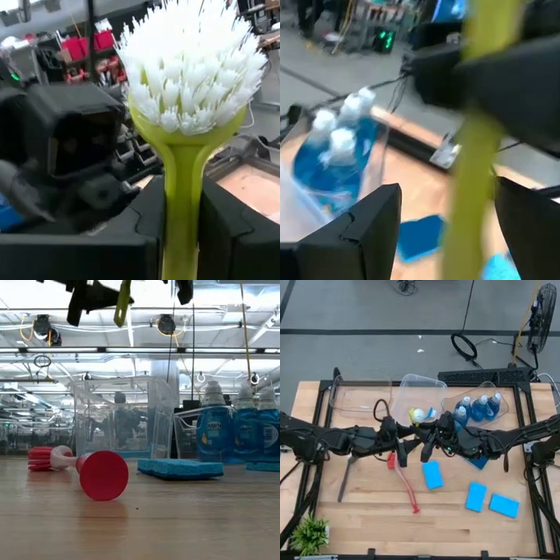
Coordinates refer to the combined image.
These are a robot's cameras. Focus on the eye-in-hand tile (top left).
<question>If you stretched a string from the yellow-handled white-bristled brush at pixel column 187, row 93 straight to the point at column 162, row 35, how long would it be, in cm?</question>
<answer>approximately 2.1cm</answer>
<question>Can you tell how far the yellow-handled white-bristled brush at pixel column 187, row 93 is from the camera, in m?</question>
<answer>approximately 0.076m</answer>
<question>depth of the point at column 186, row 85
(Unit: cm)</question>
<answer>approximately 7.6cm</answer>
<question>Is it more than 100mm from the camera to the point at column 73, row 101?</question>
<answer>yes</answer>
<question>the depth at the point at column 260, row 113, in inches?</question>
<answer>approximately 109.3in</answer>
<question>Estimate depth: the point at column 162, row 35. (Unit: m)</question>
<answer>approximately 0.080m</answer>
